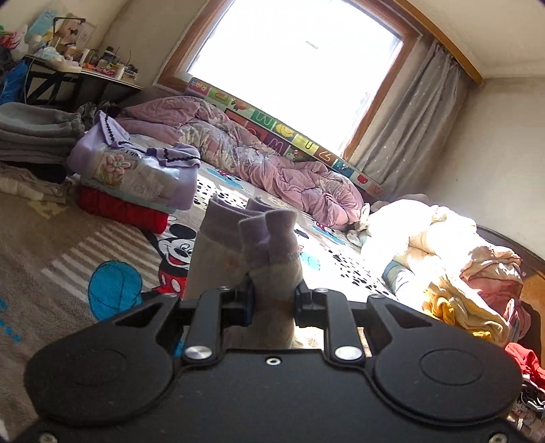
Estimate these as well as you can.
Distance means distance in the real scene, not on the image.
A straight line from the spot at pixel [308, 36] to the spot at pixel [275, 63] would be 0.3m long.
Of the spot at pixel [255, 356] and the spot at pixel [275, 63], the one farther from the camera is the spot at pixel [275, 63].
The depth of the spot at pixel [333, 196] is 1.6m.
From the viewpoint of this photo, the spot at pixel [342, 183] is 1.7m away.
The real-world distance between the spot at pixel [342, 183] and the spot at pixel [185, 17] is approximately 1.7m.
